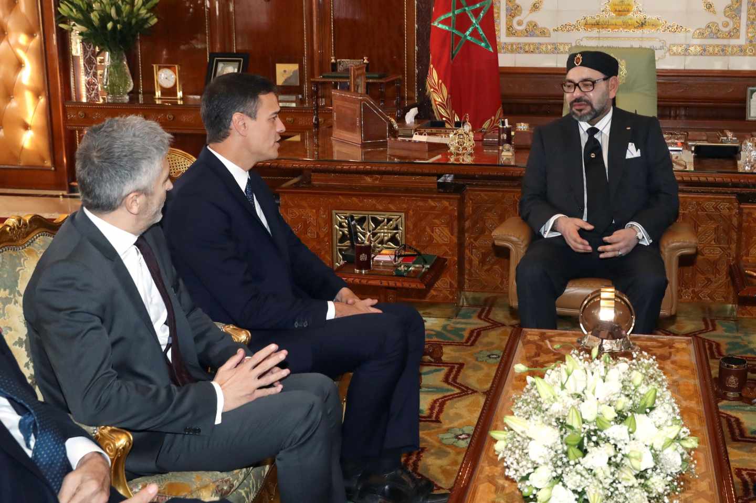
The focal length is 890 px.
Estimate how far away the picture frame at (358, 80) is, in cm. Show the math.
Endpoints: (361, 62), (361, 94)
Actual span ~ 18.3 cm
Apparent span = 94 - 62 = 32 px
Distance from the camera = focal length * actual span / apparent span = 890 * 18.3 / 32 = 509.0 cm
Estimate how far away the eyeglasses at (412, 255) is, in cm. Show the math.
Endpoints: (393, 260), (426, 260)
Actual span ~ 14.5 cm
Apparent span = 426 - 393 = 33 px
Distance from the camera = focal length * actual span / apparent span = 890 * 14.5 / 33 = 391.1 cm
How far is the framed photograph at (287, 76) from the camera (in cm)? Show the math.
Endpoints: (275, 74), (299, 74)
Actual span ~ 20.7 cm
Apparent span = 299 - 275 = 24 px
Distance from the camera = focal length * actual span / apparent span = 890 * 20.7 / 24 = 767.6 cm
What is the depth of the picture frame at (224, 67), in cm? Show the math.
Endpoints: (207, 67), (247, 67)
Actual span ~ 32.5 cm
Apparent span = 247 - 207 = 40 px
Distance from the camera = focal length * actual span / apparent span = 890 * 32.5 / 40 = 723.1 cm
